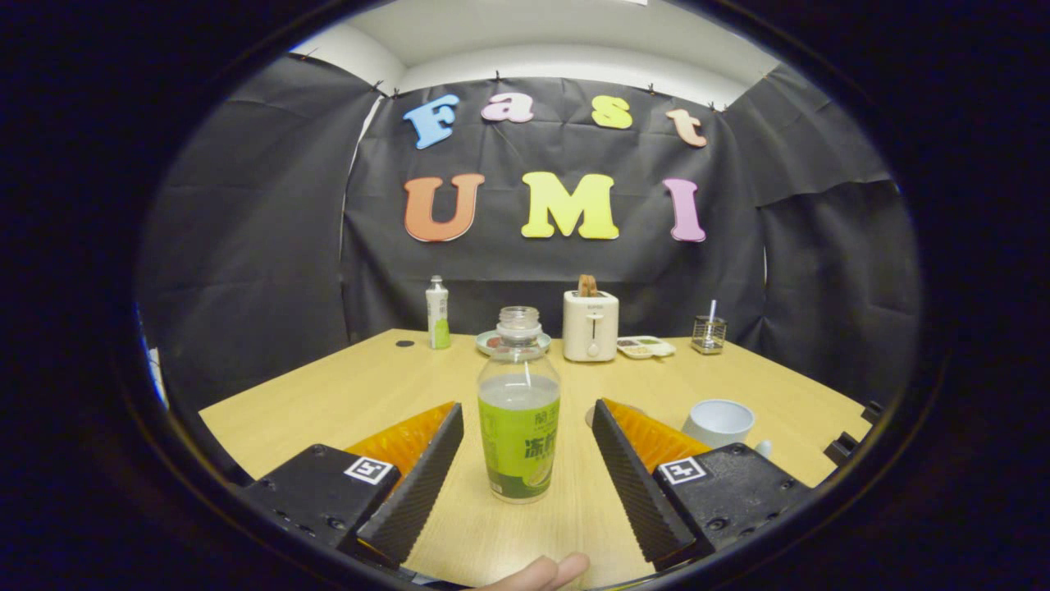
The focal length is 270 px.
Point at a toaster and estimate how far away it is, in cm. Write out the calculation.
Location: (588, 322)
Endpoints: (563, 326), (618, 326)
Apparent span = 618 - 563 = 55 px
Actual span: about 12.3 cm
Depth = focal length * actual span / apparent span = 270 * 12.3 / 55 = 60.4 cm
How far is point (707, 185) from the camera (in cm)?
80.5
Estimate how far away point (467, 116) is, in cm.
80.7
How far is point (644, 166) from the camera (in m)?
0.824
